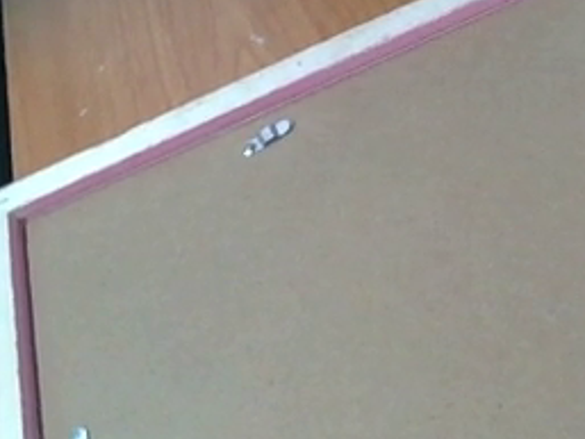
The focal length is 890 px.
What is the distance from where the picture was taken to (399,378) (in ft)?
1.015

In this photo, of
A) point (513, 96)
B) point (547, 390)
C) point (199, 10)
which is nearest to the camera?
point (547, 390)

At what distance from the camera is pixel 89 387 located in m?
0.352

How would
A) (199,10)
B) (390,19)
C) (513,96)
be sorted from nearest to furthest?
(513,96) < (390,19) < (199,10)

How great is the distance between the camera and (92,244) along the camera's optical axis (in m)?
0.391

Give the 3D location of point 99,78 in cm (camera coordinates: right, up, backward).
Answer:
(-9.6, 7.0, -45.0)

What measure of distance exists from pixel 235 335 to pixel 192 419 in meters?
0.035

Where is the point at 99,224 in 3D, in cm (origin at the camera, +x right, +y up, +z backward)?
(-8.4, -0.2, -39.6)

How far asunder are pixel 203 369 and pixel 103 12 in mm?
226

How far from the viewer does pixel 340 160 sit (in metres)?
0.366

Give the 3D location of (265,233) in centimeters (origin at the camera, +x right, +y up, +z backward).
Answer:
(-1.1, -0.6, -36.1)

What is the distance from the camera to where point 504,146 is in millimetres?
342

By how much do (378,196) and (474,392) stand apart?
90 mm

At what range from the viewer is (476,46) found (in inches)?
14.63

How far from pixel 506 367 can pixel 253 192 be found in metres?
0.132

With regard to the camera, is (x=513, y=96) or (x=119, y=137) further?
(x=119, y=137)

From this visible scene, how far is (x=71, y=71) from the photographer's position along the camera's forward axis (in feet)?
1.509

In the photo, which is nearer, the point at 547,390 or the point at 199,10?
the point at 547,390

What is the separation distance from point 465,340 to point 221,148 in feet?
0.472

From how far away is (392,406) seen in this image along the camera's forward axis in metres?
0.305

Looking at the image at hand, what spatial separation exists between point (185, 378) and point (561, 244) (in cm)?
14.8

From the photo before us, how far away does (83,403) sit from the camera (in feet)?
1.146
